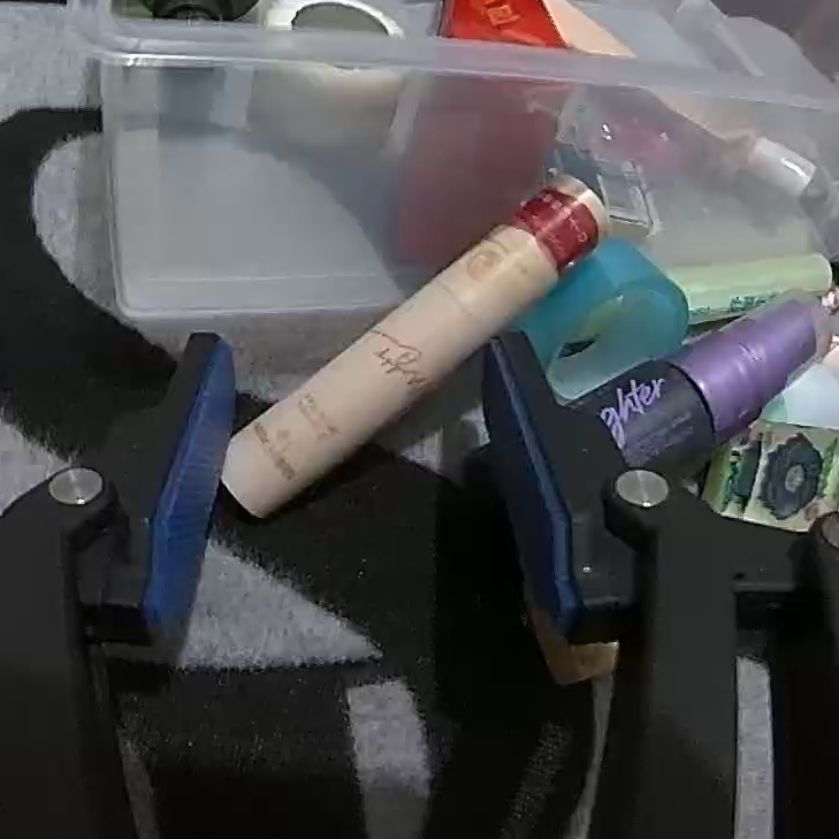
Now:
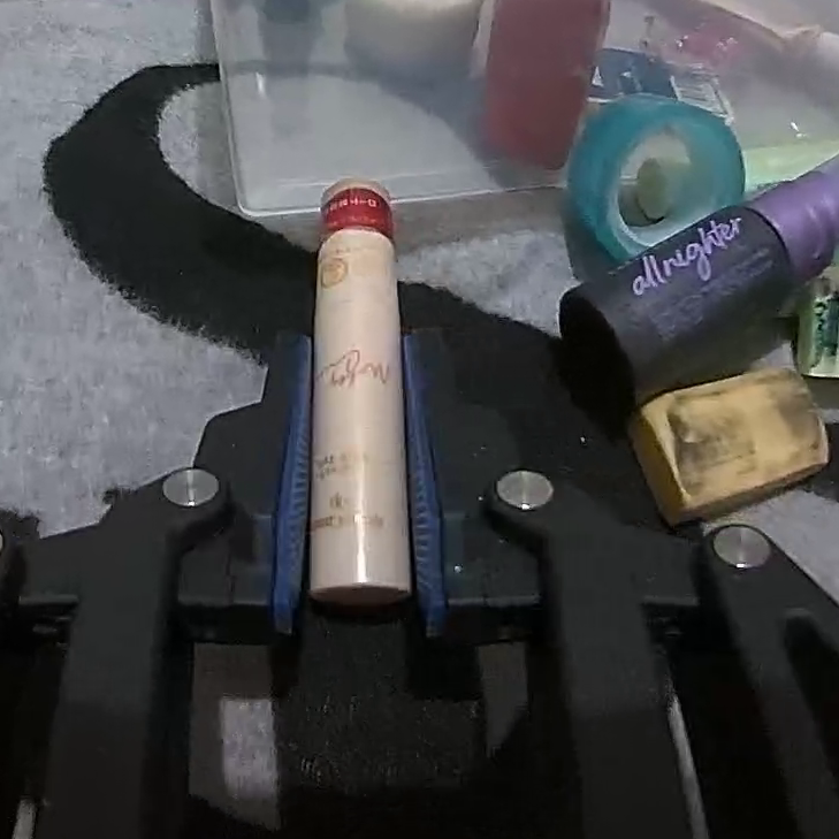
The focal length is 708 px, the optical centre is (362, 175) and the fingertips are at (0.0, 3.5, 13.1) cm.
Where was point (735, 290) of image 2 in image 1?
[650, 458]
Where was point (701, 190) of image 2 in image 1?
[625, 330]
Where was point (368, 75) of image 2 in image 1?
[271, 148]
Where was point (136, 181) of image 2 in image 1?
[4, 260]
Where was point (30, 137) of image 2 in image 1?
out of view
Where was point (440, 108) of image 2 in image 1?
[347, 198]
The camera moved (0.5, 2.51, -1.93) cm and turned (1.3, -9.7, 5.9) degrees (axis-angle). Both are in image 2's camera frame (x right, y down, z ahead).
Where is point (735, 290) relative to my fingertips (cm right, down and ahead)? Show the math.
In image 1: (650, 458)
Lens distortion: too large to triangulate
Depth ≈ 11.8 cm
Right of the camera ≈ 7.0 cm
Down from the camera ≈ 2.1 cm
From the fingertips = (right, down, depth) - fingertips = (7.0, 2.1, 11.8) - (0.0, 3.5, 13.1) = (7.0, -1.4, -1.3) cm
Would the fingertips close on that exact spot? no
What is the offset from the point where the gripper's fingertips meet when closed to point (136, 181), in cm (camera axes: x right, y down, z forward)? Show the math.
In image 1: (4, 260)
Lens distortion: too large to triangulate
Depth ≈ 16.2 cm
Right of the camera ≈ -5.4 cm
Down from the camera ≈ 0.1 cm
From the fingertips = (right, down, depth) - fingertips = (-5.4, 0.1, 16.2) - (0.0, 3.5, 13.1) = (-5.4, -3.4, 3.1) cm
Would the fingertips close on that exact spot? no
